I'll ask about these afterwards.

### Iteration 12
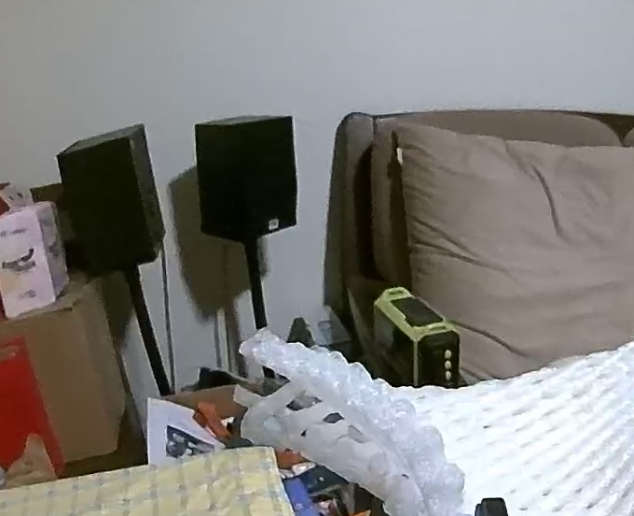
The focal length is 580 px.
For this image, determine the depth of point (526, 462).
135 mm.


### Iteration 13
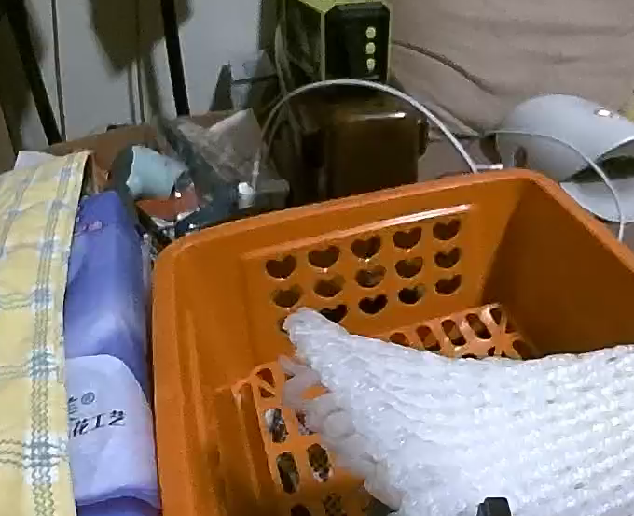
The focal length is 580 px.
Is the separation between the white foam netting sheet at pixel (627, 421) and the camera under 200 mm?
Yes.

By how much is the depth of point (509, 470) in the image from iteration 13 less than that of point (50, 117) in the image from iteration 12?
998 mm.

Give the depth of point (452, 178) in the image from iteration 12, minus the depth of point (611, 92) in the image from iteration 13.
249 mm.


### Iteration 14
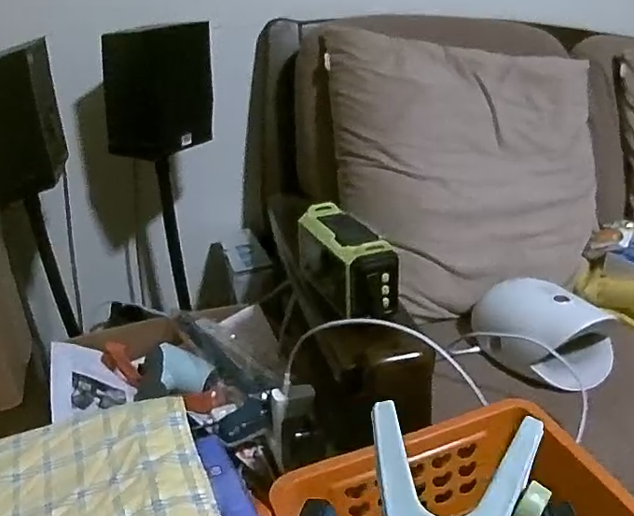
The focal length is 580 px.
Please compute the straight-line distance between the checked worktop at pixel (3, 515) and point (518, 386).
637 mm.

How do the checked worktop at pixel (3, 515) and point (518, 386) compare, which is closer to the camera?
The checked worktop at pixel (3, 515).


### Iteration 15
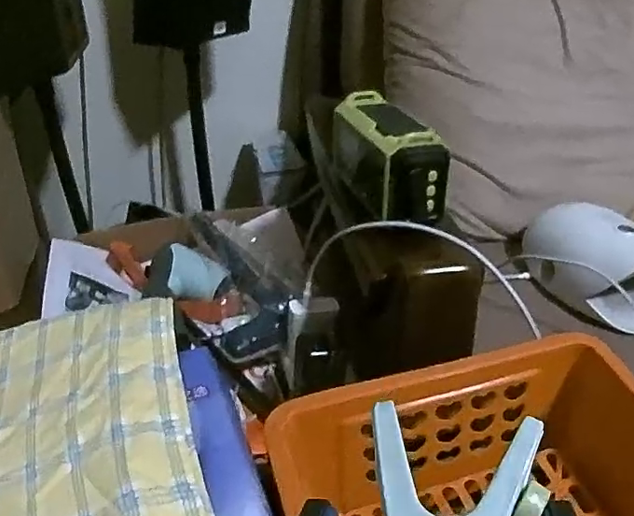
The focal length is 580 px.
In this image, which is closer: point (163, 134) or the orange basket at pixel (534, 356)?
The orange basket at pixel (534, 356).

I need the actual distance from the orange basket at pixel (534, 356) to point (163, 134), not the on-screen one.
897 mm.

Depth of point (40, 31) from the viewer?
674 mm.

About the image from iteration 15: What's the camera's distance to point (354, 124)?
534 mm.


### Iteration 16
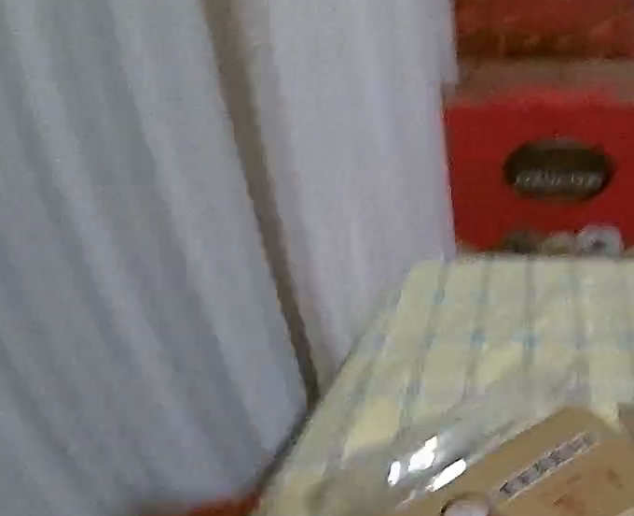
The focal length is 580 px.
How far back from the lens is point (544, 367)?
265 mm.

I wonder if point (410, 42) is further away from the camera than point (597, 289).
Yes.

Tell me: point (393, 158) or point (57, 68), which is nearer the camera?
Point (57, 68).

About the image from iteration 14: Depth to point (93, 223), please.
1124 mm.

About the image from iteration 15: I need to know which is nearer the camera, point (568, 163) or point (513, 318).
Point (513, 318).


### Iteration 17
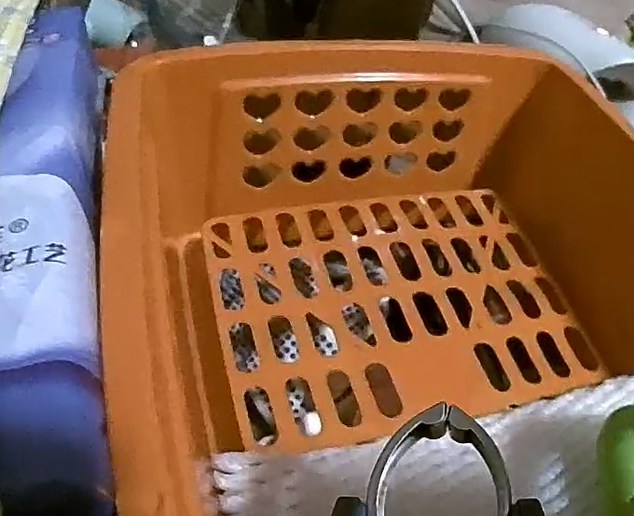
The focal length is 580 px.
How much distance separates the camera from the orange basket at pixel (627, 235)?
237 mm.

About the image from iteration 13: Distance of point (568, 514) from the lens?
116 mm.

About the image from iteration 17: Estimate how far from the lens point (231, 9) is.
482 mm.

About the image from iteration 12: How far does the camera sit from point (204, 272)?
1267 mm.

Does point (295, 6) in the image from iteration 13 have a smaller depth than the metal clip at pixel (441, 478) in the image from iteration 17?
No.

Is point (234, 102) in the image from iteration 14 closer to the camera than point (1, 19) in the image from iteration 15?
No.

